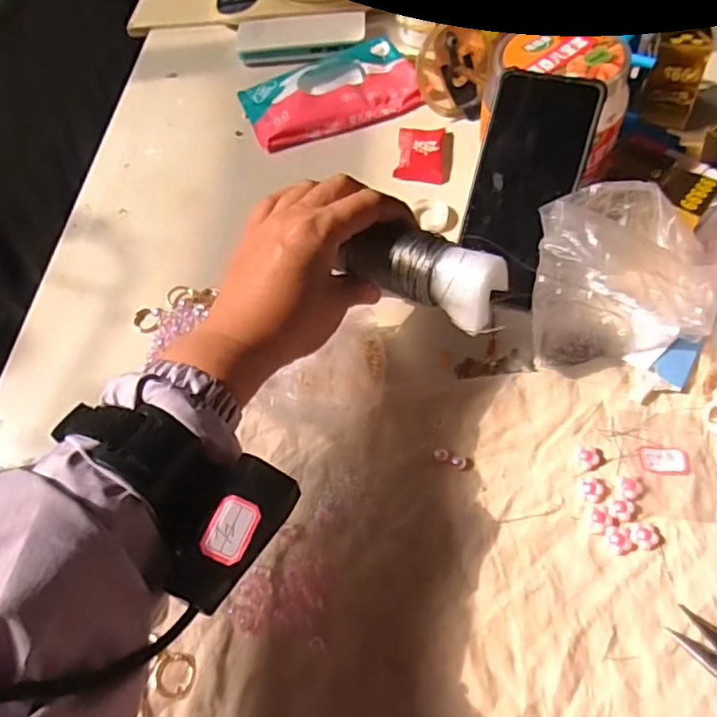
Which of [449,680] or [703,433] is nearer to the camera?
[449,680]

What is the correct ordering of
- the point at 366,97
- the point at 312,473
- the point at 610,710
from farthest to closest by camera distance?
the point at 366,97 → the point at 312,473 → the point at 610,710

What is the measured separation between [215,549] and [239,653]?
111 millimetres

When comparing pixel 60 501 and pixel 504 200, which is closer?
pixel 60 501

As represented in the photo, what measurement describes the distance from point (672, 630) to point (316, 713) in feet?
0.640

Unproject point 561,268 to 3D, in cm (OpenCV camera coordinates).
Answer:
(12.2, -5.4, 36.5)

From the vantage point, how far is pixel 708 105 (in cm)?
59.3

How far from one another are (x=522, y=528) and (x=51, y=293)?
1.360ft

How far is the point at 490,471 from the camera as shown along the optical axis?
1.270 ft

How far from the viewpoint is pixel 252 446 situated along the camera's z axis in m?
0.414

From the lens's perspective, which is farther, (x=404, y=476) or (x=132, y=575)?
(x=404, y=476)

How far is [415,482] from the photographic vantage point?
0.388 meters

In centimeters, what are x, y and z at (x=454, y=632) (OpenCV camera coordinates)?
(5.4, 15.2, 33.9)

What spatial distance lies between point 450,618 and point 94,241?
42.8 cm

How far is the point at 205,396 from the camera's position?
29.3 centimetres

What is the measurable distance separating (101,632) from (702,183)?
481 mm

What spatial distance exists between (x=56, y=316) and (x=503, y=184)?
365 mm

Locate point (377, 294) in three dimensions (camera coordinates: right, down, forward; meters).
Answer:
(0.012, -0.042, 0.401)

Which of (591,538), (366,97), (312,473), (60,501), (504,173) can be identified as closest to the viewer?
(60,501)

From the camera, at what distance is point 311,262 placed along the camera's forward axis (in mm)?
335

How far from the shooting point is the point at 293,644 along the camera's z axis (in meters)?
0.339

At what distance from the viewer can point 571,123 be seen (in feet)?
1.397

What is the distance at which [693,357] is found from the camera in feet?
1.353
